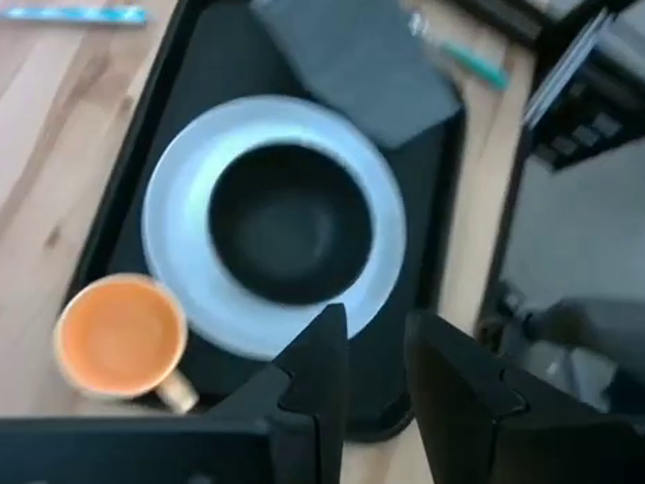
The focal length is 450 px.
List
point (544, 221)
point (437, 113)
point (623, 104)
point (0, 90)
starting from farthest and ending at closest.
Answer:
point (544, 221), point (623, 104), point (437, 113), point (0, 90)

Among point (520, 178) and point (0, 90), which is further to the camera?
point (520, 178)

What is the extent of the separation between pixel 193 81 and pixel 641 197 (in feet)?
6.886

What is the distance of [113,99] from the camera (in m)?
0.452

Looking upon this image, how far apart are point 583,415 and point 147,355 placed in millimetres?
347

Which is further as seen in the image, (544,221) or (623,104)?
(544,221)

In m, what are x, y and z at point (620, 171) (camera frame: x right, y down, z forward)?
(1.297, -0.308, 1.897)

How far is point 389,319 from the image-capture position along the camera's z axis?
19.94 inches

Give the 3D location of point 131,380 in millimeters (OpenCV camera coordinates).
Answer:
(-143, 104, 338)

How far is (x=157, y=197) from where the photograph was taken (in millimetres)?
428

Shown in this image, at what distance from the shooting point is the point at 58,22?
447 millimetres

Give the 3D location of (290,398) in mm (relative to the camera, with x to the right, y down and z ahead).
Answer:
(-4, 22, 62)

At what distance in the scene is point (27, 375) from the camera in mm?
390

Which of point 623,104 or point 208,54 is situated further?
point 623,104

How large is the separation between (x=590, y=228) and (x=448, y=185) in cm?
153.7

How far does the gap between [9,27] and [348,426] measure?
516 millimetres

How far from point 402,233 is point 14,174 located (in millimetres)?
385

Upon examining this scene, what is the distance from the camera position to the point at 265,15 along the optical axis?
493mm

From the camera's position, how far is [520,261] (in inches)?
64.44

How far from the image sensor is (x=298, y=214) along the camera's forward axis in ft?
1.608

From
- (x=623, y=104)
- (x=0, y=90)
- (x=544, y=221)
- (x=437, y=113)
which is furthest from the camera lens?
(x=544, y=221)

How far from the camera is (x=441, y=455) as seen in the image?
0.079 m

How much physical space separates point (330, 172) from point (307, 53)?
151 millimetres
